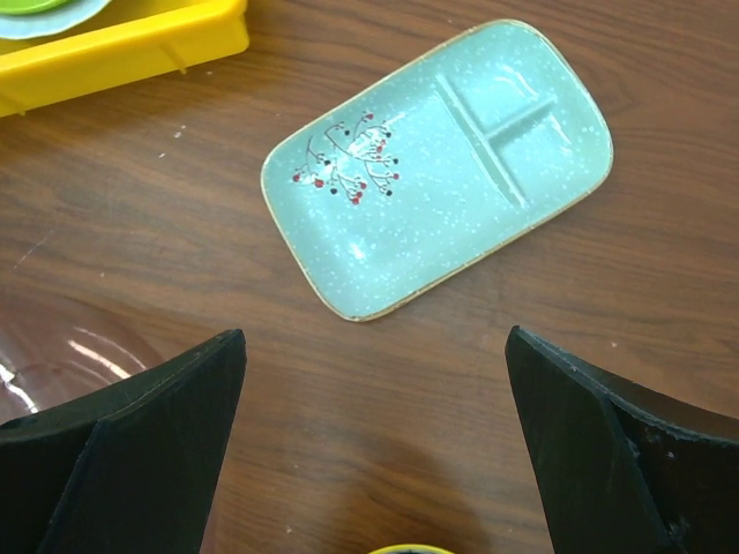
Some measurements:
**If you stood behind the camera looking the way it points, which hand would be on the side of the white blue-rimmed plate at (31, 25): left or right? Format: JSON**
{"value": "left"}

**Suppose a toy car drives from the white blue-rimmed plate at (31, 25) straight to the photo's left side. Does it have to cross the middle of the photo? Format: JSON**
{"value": "no"}

